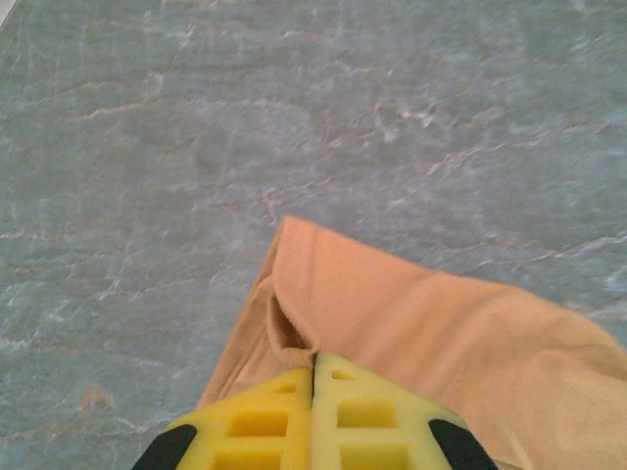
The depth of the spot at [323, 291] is 21 cm.
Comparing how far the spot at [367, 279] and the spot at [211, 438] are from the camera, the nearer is the spot at [211, 438].
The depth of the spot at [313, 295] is 21 cm.
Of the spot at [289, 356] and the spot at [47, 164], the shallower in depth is the spot at [289, 356].
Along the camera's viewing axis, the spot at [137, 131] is 24 cm out.
